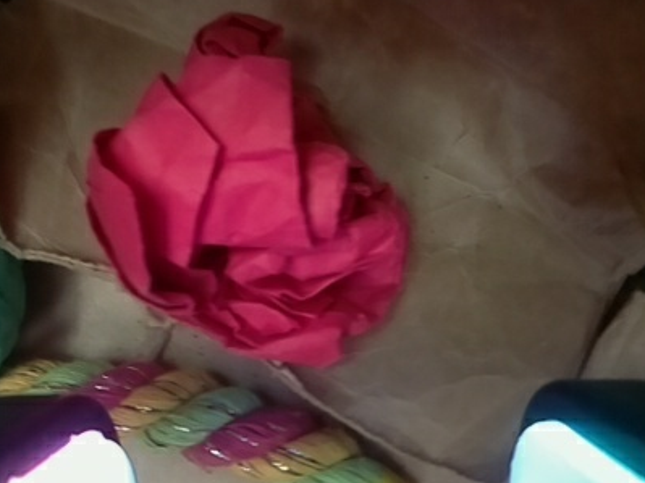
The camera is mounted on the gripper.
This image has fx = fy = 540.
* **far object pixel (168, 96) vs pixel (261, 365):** pixel (261, 365)
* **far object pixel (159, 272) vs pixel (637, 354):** pixel (637, 354)
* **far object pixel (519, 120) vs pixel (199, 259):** pixel (519, 120)
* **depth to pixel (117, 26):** 112 mm
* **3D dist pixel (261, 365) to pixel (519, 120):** 72 mm
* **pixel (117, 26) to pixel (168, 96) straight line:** 49 mm
